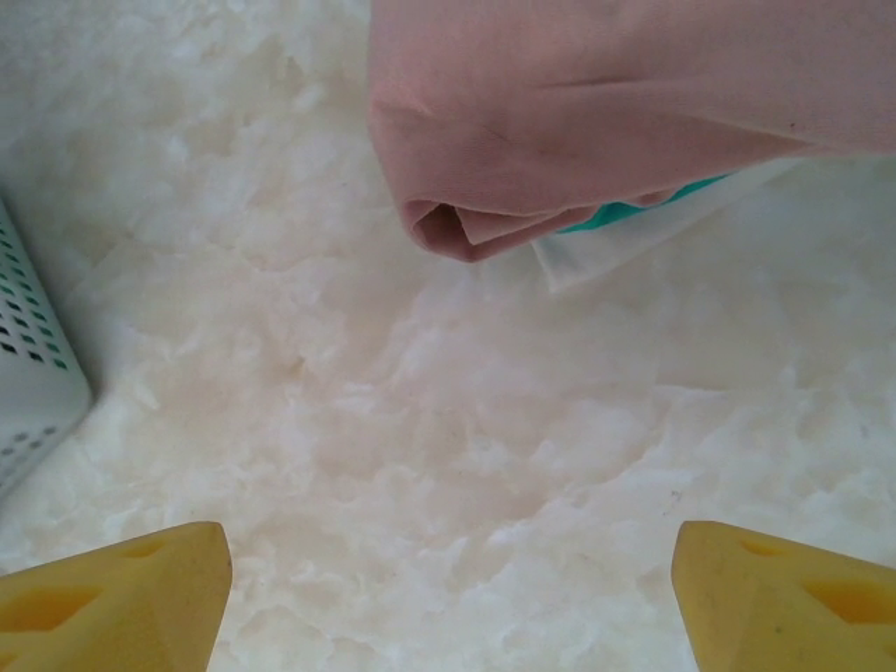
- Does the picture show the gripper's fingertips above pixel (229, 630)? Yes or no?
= Yes
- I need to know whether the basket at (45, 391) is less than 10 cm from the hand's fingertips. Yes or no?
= No
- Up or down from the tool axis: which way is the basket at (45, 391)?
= Down
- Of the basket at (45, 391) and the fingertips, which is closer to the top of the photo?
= The basket at (45, 391)
